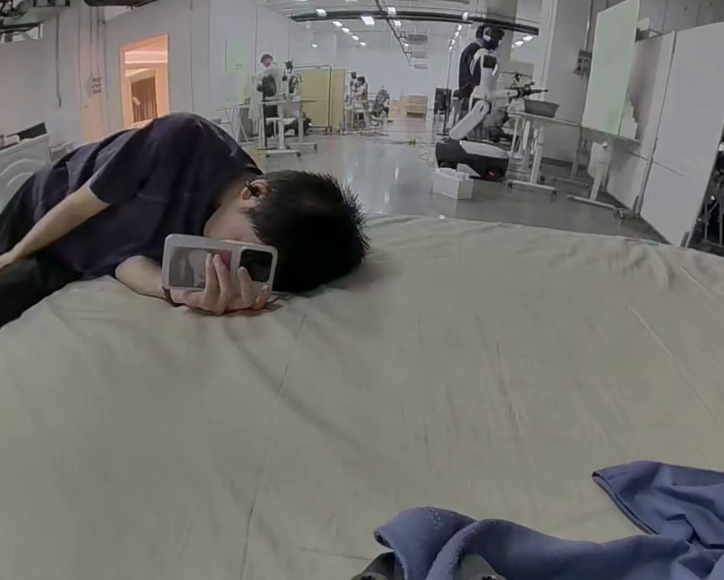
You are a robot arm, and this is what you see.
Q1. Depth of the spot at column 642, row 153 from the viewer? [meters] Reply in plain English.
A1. In camera coordinates, the spot at column 642, row 153 has a depth of 2.856 meters.

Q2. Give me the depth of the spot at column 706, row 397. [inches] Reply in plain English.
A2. Seen from the camera, the spot at column 706, row 397 lies at a depth of 13.2 inches.

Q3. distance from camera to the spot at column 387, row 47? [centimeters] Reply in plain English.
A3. Seen from the camera, the spot at column 387, row 47 lies at a depth of 602.2 centimeters.

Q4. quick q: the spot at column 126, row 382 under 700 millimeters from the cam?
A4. yep

